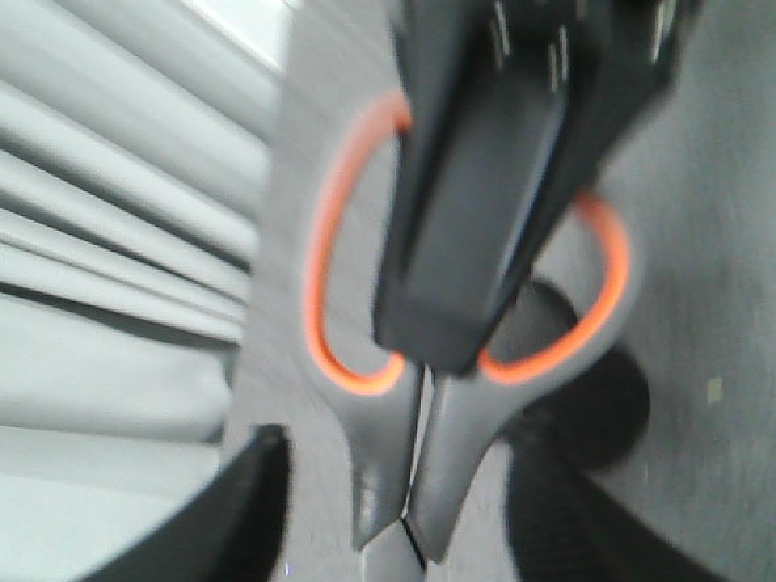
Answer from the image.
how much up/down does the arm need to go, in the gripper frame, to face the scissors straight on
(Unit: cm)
3.5 down
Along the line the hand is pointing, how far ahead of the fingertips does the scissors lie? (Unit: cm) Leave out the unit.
3.2
